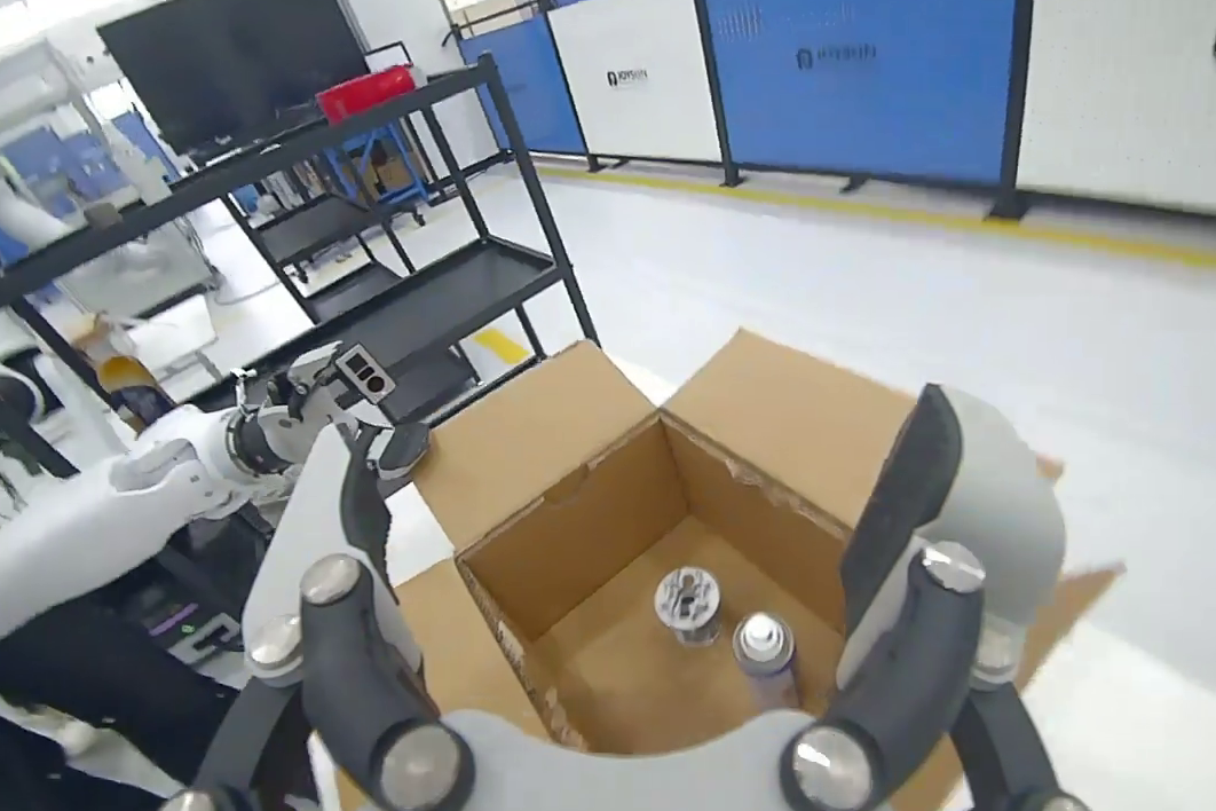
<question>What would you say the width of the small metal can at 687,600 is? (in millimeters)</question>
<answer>55 millimetres.</answer>
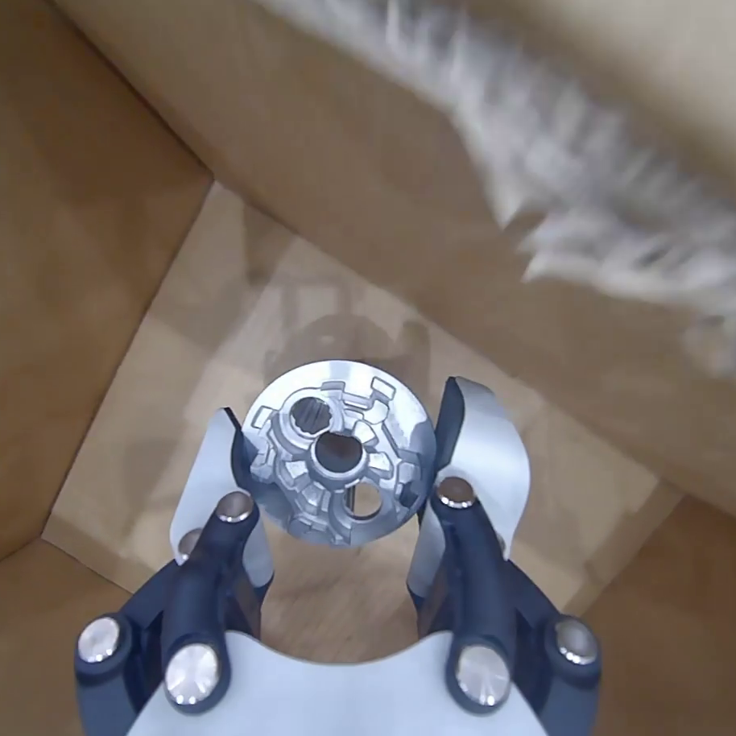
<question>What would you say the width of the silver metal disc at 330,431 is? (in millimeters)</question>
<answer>53 millimetres.</answer>
